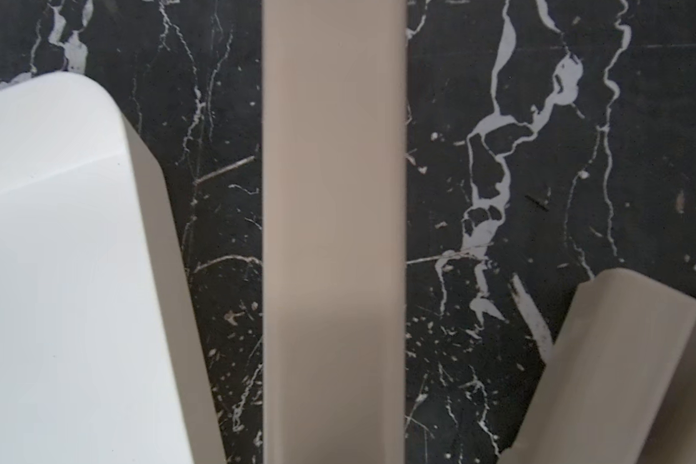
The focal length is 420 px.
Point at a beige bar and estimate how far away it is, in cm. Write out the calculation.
Location: (334, 3)
Edges: (264, 305), (403, 305)
Span in pixels = 403 - 264 = 139 px
True span ≈ 2.5 cm
Depth = focal length × true span / span in pixels = 420 × 2.5 / 139 = 7.6 cm
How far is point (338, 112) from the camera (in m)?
0.075
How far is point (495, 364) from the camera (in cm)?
16.4
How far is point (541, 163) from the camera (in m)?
0.171
